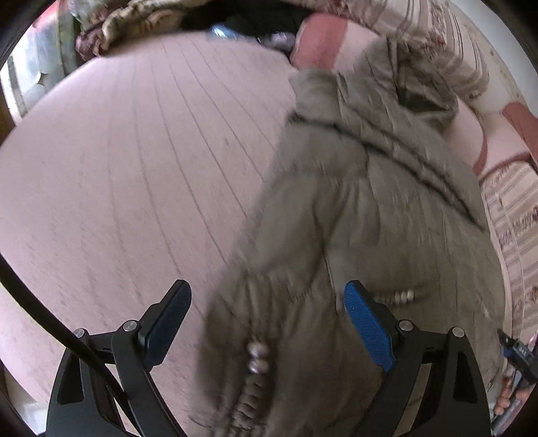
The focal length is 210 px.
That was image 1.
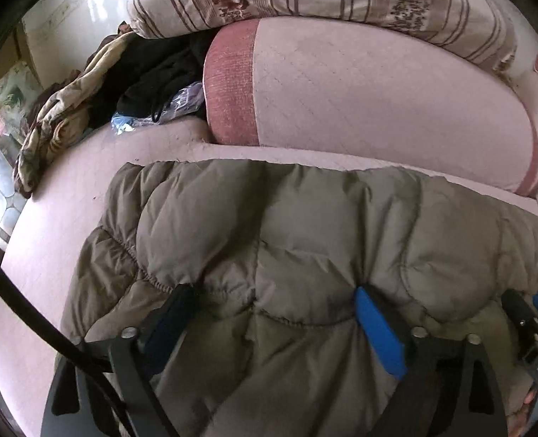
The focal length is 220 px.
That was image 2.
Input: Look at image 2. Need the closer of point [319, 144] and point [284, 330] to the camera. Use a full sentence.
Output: Between point [319, 144] and point [284, 330], the one that comes first in depth is point [284, 330].
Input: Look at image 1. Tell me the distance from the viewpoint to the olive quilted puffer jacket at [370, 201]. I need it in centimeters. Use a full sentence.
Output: Along the camera's viewing axis, the olive quilted puffer jacket at [370, 201] is 18.8 cm out.
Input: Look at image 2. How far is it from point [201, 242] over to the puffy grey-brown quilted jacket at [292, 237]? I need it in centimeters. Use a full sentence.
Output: The real-world distance between point [201, 242] and the puffy grey-brown quilted jacket at [292, 237] is approximately 4.7 cm.
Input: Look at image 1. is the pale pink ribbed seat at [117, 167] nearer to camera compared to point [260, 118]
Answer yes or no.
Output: yes
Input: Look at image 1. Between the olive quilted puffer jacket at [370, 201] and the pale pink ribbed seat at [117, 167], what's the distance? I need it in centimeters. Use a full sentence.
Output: The pale pink ribbed seat at [117, 167] lies at a distance from the olive quilted puffer jacket at [370, 201] of about 25.6 cm.
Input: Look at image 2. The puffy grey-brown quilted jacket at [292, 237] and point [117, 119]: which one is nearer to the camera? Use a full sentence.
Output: Of the puffy grey-brown quilted jacket at [292, 237] and point [117, 119], the lower depth value goes to the puffy grey-brown quilted jacket at [292, 237].
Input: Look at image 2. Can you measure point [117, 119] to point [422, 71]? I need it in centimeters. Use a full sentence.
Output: The direct distance between point [117, 119] and point [422, 71] works out to 59.2 cm.
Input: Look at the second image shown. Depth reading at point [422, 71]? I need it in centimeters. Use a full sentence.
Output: The z-distance from the camera to point [422, 71] is 22.2 cm.
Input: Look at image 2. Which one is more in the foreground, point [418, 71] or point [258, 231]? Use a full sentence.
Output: Between point [418, 71] and point [258, 231], the one more in the foreground is point [258, 231].
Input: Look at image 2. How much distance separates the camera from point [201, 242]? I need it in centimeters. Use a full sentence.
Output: The camera is separated from point [201, 242] by 10.8 cm.
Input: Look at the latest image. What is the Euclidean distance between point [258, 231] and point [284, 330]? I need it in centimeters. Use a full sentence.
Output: Between point [258, 231] and point [284, 330], the distance is 5.4 cm.
